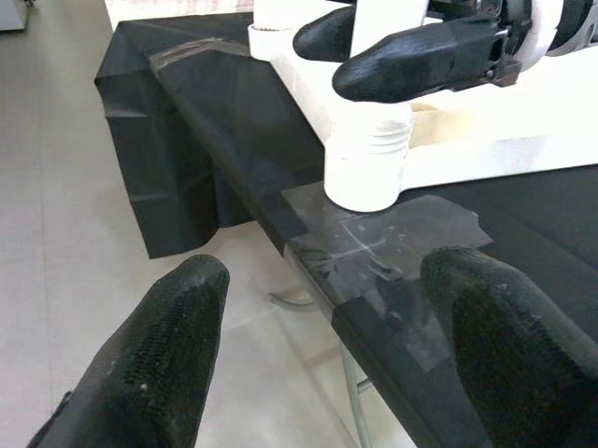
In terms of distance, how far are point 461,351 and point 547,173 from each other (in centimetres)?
30.0

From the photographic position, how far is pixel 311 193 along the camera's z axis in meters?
0.291

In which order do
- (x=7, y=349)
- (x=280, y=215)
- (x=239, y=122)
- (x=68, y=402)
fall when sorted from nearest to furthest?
(x=68, y=402) → (x=280, y=215) → (x=239, y=122) → (x=7, y=349)

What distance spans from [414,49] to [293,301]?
3.031 feet

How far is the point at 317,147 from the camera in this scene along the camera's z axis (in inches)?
13.58

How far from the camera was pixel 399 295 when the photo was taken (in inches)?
8.52

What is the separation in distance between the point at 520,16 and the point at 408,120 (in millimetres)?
79

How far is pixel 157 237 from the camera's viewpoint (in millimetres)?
1013

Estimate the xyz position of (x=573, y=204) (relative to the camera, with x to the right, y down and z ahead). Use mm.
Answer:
(204, -14, 285)

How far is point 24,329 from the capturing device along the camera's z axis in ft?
2.940

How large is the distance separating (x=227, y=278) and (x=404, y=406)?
11.9 centimetres

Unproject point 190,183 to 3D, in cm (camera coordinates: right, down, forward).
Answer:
(-26.4, -9.3, 89.7)

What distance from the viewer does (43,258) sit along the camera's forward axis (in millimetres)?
1089

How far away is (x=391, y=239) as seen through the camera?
252 mm

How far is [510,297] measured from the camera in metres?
0.071

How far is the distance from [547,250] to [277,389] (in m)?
0.720

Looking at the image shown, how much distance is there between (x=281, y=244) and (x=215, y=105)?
0.742 feet

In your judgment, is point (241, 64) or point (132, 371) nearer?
point (132, 371)

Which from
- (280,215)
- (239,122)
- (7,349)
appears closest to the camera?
(280,215)

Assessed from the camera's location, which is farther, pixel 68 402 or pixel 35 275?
pixel 35 275

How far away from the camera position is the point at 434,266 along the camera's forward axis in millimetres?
94

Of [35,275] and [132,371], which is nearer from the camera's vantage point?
[132,371]

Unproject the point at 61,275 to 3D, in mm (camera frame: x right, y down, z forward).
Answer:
(-658, 144, 1033)
